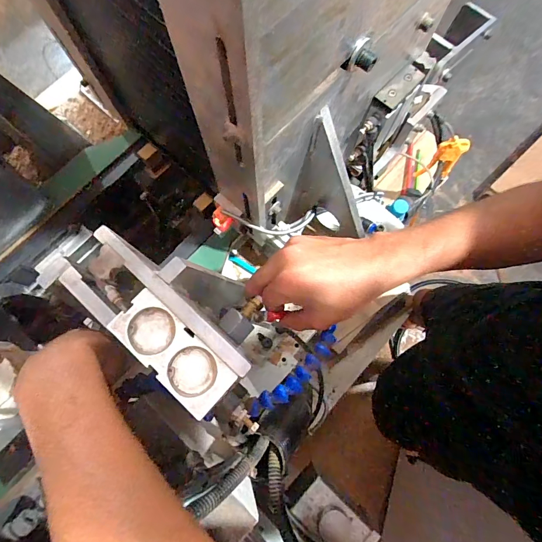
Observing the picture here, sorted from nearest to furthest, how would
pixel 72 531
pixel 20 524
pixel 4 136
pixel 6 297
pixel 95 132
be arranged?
pixel 72 531 → pixel 20 524 → pixel 4 136 → pixel 6 297 → pixel 95 132

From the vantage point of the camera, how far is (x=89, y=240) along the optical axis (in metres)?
0.549

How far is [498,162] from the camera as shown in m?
1.623

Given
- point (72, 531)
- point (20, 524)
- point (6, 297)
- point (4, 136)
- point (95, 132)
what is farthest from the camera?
point (95, 132)

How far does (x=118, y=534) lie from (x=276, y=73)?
280mm

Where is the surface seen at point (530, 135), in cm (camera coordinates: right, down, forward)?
(123.8, -64.7, 163.5)

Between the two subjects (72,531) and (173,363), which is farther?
(173,363)

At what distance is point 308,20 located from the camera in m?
0.218

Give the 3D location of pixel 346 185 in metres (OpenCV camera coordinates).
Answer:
(0.092, -0.105, 0.422)

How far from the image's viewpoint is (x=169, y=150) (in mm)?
534

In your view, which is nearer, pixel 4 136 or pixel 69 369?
pixel 69 369

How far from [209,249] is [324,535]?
0.492 meters

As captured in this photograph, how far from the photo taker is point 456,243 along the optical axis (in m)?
0.306

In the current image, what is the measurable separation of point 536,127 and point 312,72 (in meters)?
1.929

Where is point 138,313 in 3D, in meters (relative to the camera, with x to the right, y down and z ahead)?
(-0.098, 0.031, 0.253)

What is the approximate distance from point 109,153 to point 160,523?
21.18 inches

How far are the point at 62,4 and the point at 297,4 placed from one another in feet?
0.968

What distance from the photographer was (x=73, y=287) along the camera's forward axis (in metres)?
0.292

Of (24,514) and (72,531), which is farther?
(24,514)

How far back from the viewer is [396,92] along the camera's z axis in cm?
44.6

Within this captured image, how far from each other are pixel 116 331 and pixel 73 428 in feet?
0.223

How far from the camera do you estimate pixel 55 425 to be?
20.4cm

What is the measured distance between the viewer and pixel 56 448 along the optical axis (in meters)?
0.194
